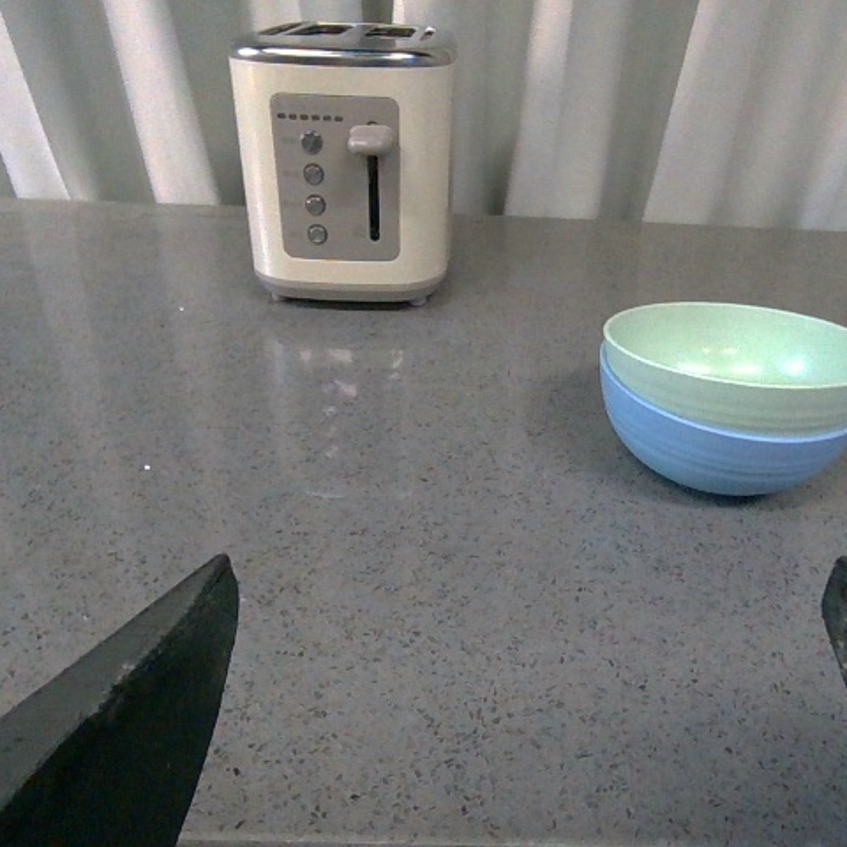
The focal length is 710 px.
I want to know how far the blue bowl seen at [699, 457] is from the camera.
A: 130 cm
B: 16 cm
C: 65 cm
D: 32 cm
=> D
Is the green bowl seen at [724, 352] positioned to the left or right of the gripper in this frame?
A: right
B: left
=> A
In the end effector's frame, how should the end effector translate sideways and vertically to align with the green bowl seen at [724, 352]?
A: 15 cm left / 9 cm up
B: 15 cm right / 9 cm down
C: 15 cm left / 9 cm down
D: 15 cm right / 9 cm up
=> B
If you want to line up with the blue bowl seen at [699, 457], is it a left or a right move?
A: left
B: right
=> B
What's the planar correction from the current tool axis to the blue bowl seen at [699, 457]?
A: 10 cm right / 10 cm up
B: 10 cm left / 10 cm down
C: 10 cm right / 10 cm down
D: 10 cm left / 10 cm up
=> C
